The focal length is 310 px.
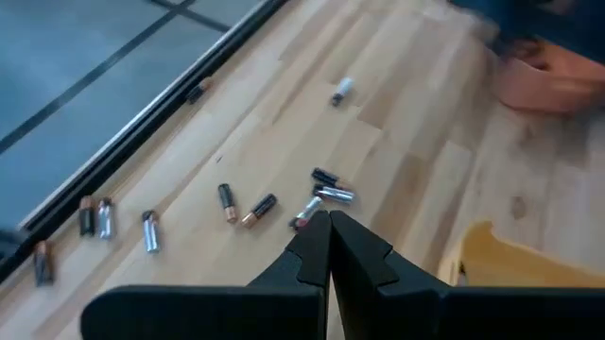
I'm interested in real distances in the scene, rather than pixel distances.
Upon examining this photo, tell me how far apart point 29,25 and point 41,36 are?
5.84 inches

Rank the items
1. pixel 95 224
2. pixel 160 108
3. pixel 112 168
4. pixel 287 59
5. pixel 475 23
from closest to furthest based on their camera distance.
pixel 95 224 < pixel 112 168 < pixel 160 108 < pixel 287 59 < pixel 475 23

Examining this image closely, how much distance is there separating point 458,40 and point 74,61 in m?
2.14

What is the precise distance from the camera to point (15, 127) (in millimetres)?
1581

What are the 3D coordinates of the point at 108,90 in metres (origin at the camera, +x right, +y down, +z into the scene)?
(-1.101, -0.463, 1.702)

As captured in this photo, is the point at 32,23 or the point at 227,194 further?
the point at 32,23

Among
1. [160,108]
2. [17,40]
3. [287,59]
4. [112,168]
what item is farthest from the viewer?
[17,40]

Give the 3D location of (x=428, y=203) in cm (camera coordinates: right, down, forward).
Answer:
(15.4, 3.8, 37.9)

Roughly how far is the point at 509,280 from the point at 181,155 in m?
0.42

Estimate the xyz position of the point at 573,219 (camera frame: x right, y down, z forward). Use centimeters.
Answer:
(32.8, 5.7, 36.9)

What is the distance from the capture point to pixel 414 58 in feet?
1.68

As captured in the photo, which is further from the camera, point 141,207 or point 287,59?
point 287,59

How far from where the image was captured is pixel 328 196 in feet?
1.24

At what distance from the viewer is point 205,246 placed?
35.0 centimetres

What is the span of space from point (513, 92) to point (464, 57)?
0.12 metres

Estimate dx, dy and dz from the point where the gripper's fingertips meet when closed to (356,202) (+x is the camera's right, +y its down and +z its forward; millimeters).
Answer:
(55, 18, 269)

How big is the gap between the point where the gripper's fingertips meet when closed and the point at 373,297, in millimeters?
49

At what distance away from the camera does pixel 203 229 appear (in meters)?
0.36

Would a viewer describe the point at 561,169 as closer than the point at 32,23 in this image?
Yes

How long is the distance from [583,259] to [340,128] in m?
0.32

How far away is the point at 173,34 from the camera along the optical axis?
194.6 centimetres

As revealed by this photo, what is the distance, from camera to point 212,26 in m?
1.99

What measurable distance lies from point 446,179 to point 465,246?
0.10 metres

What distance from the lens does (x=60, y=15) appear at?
2.04 m

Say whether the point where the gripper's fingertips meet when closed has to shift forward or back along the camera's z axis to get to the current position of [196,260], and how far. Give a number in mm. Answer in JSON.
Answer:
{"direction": "forward", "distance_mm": 233}

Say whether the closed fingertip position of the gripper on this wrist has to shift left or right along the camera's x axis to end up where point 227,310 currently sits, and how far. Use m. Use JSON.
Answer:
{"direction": "left", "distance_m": 0.019}

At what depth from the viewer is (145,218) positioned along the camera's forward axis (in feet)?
1.17
